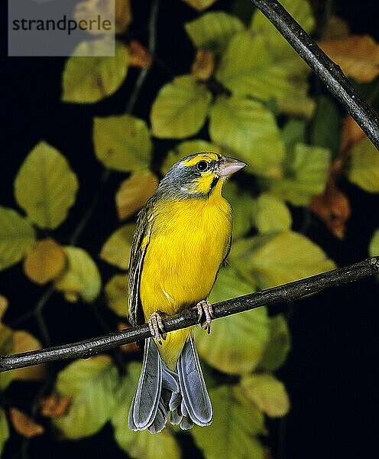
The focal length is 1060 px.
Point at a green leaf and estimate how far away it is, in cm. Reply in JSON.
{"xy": [234, 330], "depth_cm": 54.9}
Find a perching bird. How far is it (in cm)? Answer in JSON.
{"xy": [176, 285], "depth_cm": 40.0}
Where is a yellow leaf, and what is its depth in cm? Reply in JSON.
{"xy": [278, 258], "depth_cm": 54.8}
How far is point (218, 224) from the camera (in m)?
0.394
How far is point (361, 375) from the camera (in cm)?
60.1
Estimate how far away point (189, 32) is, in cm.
54.7
